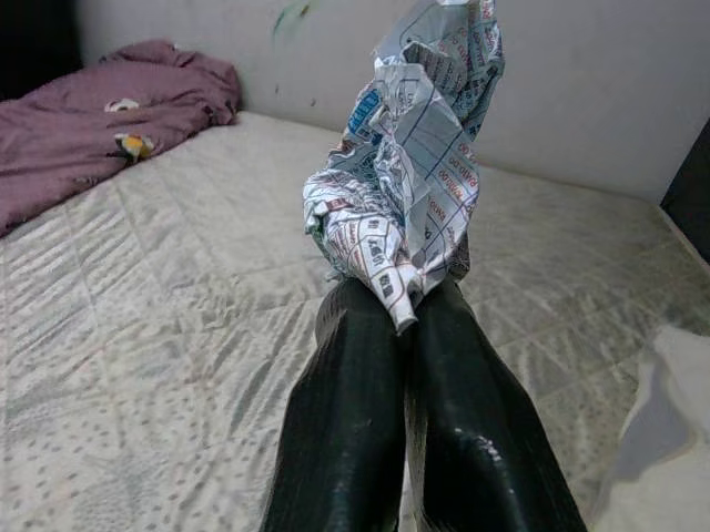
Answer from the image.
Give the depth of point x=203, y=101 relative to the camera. About 117.6 centimeters
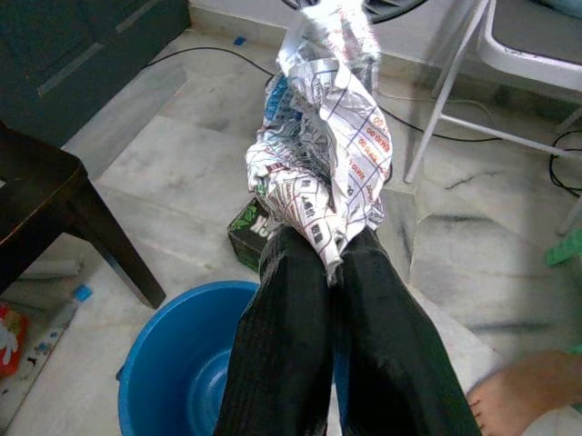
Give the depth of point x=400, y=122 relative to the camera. About 108.4 centimeters
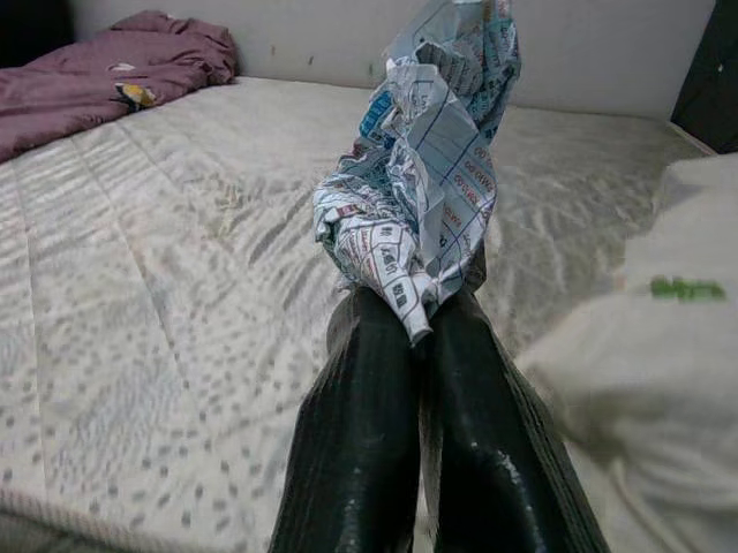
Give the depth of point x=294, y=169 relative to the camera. About 77.3 centimeters
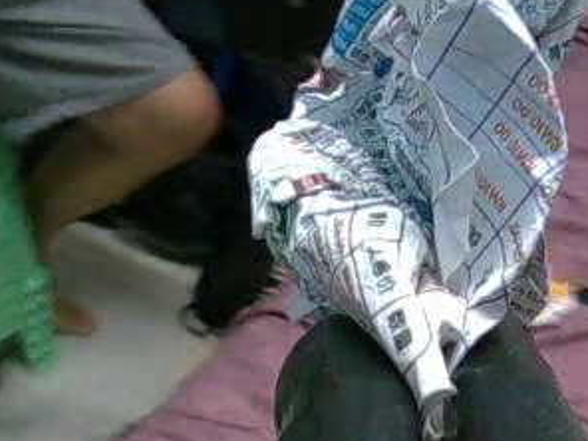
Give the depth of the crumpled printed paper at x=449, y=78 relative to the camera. About 8.6 centimeters
